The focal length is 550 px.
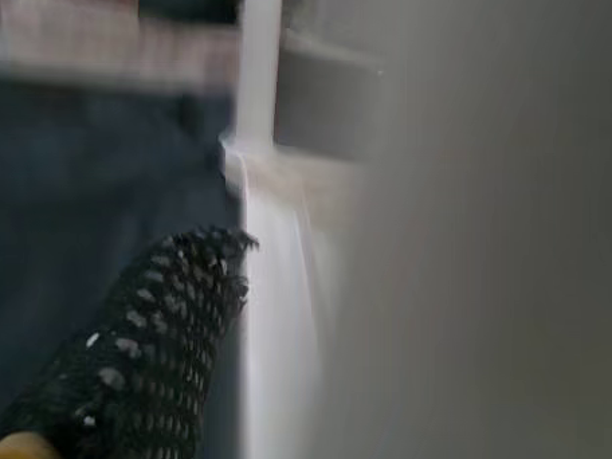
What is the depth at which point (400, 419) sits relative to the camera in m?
0.07

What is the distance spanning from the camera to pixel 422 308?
0.06m

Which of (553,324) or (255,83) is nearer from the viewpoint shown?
(553,324)

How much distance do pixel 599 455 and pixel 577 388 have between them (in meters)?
0.01

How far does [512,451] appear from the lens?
6.3 cm

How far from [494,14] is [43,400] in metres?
0.06

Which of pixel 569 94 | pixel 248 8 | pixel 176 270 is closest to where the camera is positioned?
pixel 569 94

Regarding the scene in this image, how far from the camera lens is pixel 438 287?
6.1 centimetres

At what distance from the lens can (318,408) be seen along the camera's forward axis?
71 millimetres

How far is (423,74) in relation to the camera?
6.1 centimetres

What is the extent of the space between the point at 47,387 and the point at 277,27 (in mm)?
332

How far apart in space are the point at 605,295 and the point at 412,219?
0.02 meters

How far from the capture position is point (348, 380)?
0.07 meters

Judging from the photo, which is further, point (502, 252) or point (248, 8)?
point (248, 8)

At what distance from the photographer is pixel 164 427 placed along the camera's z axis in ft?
0.24

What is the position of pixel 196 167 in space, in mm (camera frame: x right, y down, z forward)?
(-95, -56, 489)

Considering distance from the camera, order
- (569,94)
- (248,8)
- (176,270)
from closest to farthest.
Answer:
(569,94) → (176,270) → (248,8)

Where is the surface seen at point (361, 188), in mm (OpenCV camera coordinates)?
(7, -5, 64)

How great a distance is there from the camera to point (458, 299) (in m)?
0.06

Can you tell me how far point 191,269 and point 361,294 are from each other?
2.6 cm

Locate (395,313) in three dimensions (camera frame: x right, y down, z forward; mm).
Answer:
(11, 10, 65)

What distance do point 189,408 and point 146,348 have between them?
0.01 meters

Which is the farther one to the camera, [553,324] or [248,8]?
[248,8]
